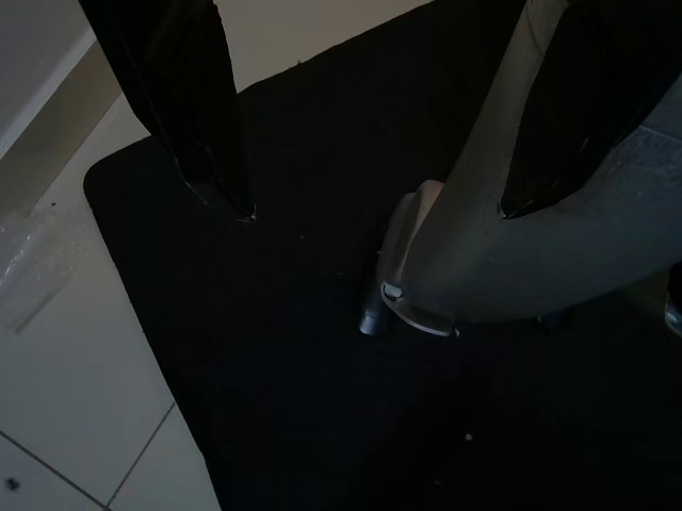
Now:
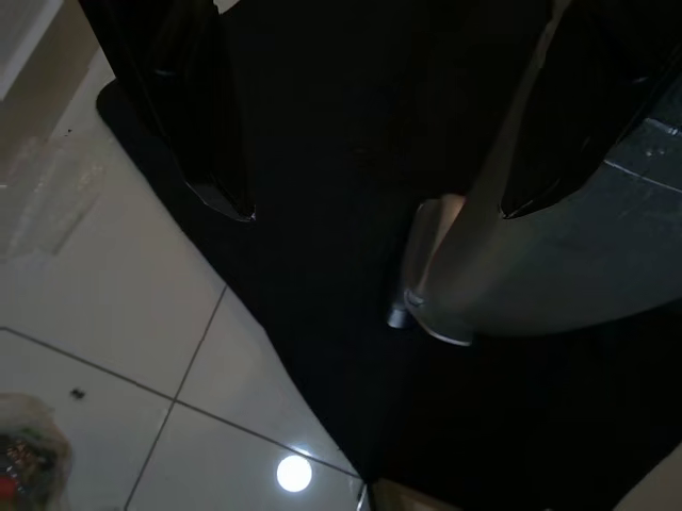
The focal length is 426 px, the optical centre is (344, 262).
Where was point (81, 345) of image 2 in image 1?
[26, 432]
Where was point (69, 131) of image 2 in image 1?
[54, 205]
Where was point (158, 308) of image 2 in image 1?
[107, 409]
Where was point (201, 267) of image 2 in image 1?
[156, 376]
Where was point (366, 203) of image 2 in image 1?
[331, 343]
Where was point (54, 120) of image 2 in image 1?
[41, 192]
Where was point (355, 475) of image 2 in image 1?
out of view
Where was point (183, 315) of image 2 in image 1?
[130, 422]
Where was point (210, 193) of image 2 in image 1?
on the gripper
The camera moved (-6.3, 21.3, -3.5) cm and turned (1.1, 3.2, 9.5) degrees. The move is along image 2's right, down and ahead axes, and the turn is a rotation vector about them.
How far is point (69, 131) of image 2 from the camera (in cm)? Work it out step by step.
Same point in image 1: (54, 205)
Lens distortion: small
Corrected for the turn = (54, 205) rotated by (-1.1, -3.2, -9.5) degrees = (13, 264)
Shift in y = 264 - 131 = 133 px
Pixels from centre = 264 - 262 = 2 px
Depth = (focal length · move down - pixels from centre · move ahead) / shift = (426 · 21.3 - 2 · (-3.5)) / 133 = (9073.8 - (-7)) / 133 = 9080.8 / 133 = 68.3 cm
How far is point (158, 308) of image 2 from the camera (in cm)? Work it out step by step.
Same point in image 1: (107, 409)
Lens distortion: small
Corrected for the turn = (107, 409) rotated by (-1.1, -3.2, -9.5) degrees = (103, 464)
Shift in y = 464 - 308 = 156 px
Pixels from centre = 464 - 262 = 202 px
Depth = (focal length · move down - pixels from centre · move ahead) / shift = (426 · 21.3 - 202 · (-3.5)) / 156 = (9073.8 - (-707)) / 156 = 9780.8 / 156 = 62.7 cm
